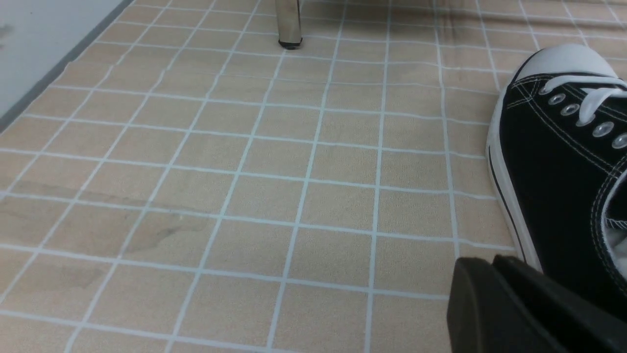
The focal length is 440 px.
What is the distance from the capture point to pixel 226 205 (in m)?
0.297

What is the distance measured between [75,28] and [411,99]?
0.357 m

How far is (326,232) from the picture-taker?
0.281 m

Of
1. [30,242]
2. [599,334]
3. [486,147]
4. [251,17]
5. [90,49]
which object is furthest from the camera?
[251,17]

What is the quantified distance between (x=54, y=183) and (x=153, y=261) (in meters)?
0.108

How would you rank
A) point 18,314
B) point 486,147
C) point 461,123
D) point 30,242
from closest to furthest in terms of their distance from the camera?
1. point 18,314
2. point 30,242
3. point 486,147
4. point 461,123

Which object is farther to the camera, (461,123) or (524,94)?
(461,123)

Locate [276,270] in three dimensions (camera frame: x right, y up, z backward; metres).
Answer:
(-0.024, -0.052, -0.261)

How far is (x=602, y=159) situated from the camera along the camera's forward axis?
0.215 meters

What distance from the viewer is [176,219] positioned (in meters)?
0.289

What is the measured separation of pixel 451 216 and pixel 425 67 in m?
0.181

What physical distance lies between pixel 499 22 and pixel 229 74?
296 millimetres

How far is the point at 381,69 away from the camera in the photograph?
0.412m

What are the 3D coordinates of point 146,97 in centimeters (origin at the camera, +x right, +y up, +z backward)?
(-14.7, 7.3, -38.4)

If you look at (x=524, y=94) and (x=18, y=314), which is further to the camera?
(x=524, y=94)

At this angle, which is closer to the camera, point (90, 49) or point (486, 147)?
point (486, 147)

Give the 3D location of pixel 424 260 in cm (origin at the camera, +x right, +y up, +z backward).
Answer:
(6.5, -4.7, -26.5)

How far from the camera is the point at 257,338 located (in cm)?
23.2

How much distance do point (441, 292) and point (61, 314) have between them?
0.688ft

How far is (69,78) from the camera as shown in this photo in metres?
0.404

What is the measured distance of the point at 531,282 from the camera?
100mm

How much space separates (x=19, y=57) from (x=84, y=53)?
58 millimetres

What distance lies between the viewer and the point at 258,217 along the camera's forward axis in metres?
0.290
